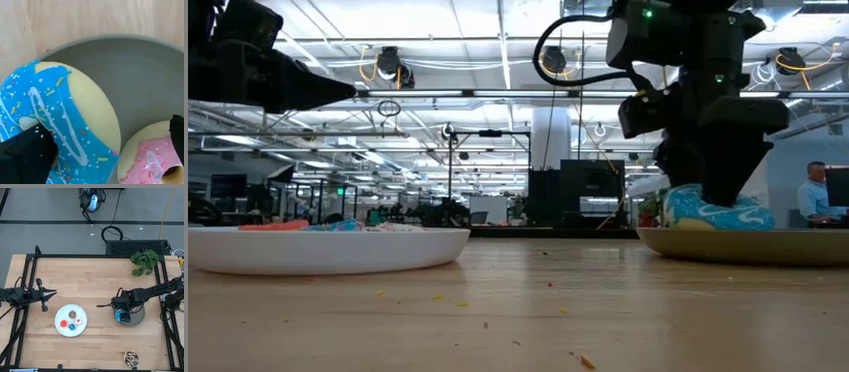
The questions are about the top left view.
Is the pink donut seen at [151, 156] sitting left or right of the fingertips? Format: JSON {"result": "right"}
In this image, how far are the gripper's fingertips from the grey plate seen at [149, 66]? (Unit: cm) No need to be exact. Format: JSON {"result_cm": 5}
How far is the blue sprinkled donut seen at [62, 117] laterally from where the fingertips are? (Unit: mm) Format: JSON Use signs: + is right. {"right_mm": -28}
